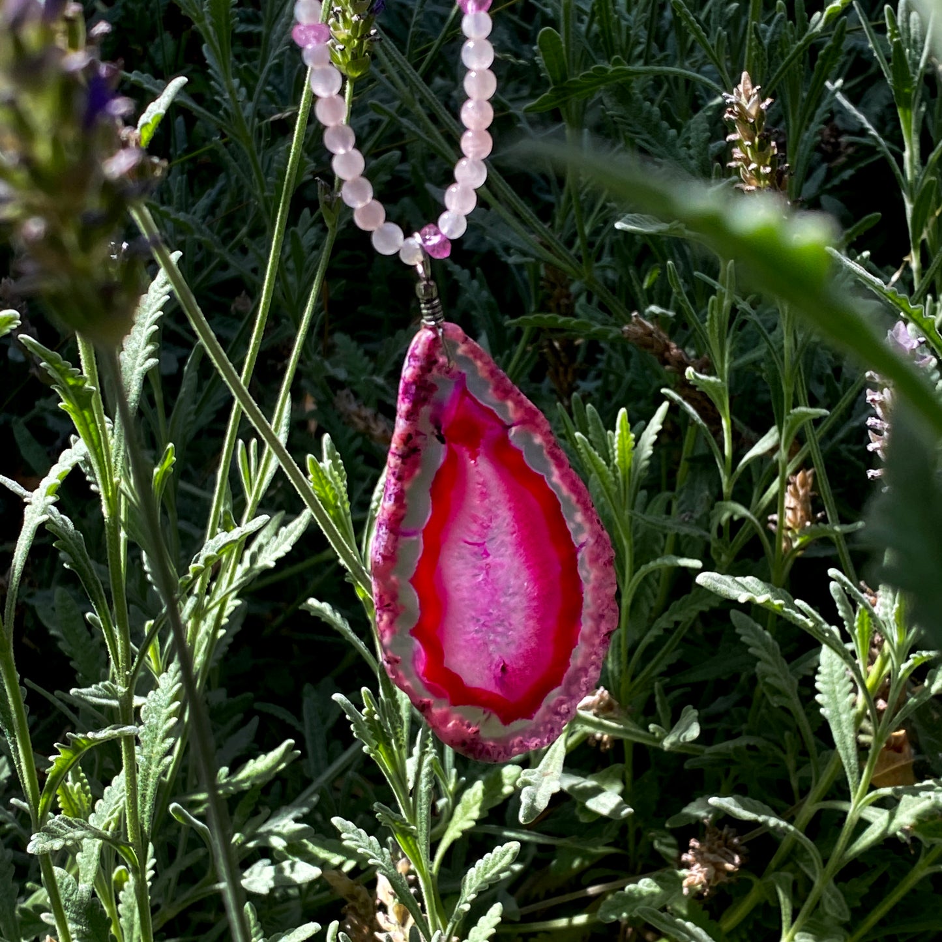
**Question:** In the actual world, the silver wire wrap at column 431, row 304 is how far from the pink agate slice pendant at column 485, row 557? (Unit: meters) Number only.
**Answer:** 0.040

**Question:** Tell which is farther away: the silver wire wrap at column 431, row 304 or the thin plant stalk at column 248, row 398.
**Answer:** silver wire wrap

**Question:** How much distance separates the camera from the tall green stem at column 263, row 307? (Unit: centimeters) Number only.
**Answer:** 28.5

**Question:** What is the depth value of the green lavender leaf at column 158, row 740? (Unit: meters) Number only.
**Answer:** 0.289

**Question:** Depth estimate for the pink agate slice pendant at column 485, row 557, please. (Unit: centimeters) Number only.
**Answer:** 29.0

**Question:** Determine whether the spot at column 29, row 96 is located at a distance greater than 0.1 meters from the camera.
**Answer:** yep

